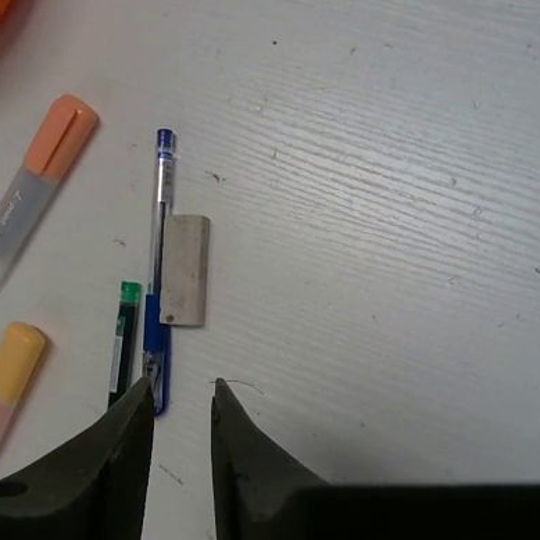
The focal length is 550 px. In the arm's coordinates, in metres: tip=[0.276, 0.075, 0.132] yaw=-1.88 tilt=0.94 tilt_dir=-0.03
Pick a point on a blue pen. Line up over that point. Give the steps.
Blue pen: at (156, 335)
Spot straight below the gripper: (281, 365)
Offset right in the image ≈ -0.064 m
Offset up in the image ≈ 0.013 m
Image right, in the arm's axes = (cos(yaw), sin(yaw)) = (cos(-1.88), sin(-1.88)) = (-0.304, -0.953)
Image up, in the arm's axes = (-sin(yaw), cos(yaw)) = (0.953, -0.304)
Move = offset right × image right + offset up × image up = -0.064 × (-0.304, -0.953) + 0.013 × (0.953, -0.304) = (0.032, 0.057) m
New position = tip + move = (0.276, 0.075) + (0.032, 0.057) = (0.308, 0.132) m
Length of the move = √(0.032² + 0.057²) = 0.065 m
Lined up before the move (within 0.02 m)? 0.065 ≥ 0.02, so no
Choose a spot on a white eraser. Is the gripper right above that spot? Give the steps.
White eraser: at (186, 232)
Spot straight below the gripper: (281, 365)
Offset right in the image ≈ -0.046 m
Offset up in the image ≈ 0.064 m
Image right, in the arm's axes = (cos(yaw), sin(yaw)) = (cos(-1.88), sin(-1.88)) = (-0.304, -0.953)
Image up, in the arm's axes = (-sin(yaw), cos(yaw)) = (0.953, -0.304)
Move = offset right × image right + offset up × image up = -0.046 × (-0.304, -0.953) + 0.064 × (0.953, -0.304) = (0.075, 0.024) m
New position = tip + move = (0.276, 0.075) + (0.075, 0.024) = (0.351, 0.099) m
Length of the move = √(0.075² + 0.024²) = 0.079 m
Lined up (within 0.02 m)? 0.079 ≥ 0.02, so no
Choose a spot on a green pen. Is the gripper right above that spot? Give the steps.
Green pen: at (131, 290)
Spot straight below the gripper: (281, 365)
Offset right in the image ≈ -0.079 m
Offset up in the image ≈ 0.037 m
Image right, in the arm's axes = (cos(yaw), sin(yaw)) = (cos(-1.88), sin(-1.88)) = (-0.304, -0.953)
Image up, in the arm's axes = (-sin(yaw), cos(yaw)) = (0.953, -0.304)
Move = offset right × image right + offset up × image up = -0.079 × (-0.304, -0.953) + 0.037 × (0.953, -0.304) = (0.059, 0.064) m
New position = tip + move = (0.276, 0.075) + (0.059, 0.064) = (0.335, 0.139) m
Length of the move = √(0.059² + 0.064²) = 0.087 m
Lined up (within 0.02 m)? 0.087 ≥ 0.02, so no
